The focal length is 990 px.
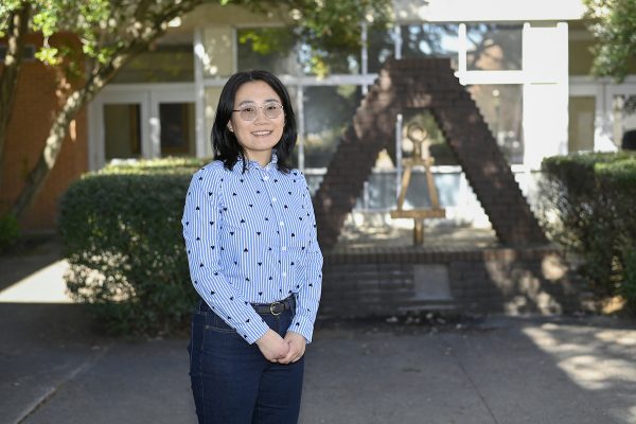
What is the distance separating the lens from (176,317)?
7.78 m

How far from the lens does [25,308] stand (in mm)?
9227

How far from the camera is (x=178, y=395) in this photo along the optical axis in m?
6.25

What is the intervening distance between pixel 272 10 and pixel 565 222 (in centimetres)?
688

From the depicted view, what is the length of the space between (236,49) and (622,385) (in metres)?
10.5

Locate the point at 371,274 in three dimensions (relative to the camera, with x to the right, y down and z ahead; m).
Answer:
(0.48, 0.56, 8.86)

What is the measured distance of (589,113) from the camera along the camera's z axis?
1619cm

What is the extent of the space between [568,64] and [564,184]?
6.54 m

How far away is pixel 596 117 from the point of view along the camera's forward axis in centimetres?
1612

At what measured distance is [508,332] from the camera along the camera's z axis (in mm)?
8039

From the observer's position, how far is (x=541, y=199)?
1066 centimetres

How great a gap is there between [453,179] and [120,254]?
29.8 feet

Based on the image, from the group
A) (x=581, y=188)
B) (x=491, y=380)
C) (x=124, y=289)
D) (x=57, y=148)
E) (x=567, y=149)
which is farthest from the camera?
(x=567, y=149)

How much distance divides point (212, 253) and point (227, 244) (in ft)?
0.24

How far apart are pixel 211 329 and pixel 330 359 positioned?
3907mm

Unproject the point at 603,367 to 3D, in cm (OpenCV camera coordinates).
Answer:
(197, 107, 682)

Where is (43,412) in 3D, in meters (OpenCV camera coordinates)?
(-1.63, 1.20, 5.88)

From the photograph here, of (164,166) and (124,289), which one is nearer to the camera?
(124,289)

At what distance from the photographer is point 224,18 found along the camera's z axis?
15.3 metres

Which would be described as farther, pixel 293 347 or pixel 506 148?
pixel 506 148

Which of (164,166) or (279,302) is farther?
(164,166)

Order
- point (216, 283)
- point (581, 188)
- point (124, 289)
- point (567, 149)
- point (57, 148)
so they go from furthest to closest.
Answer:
point (567, 149) > point (57, 148) > point (581, 188) > point (124, 289) > point (216, 283)

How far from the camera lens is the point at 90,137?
1659 centimetres
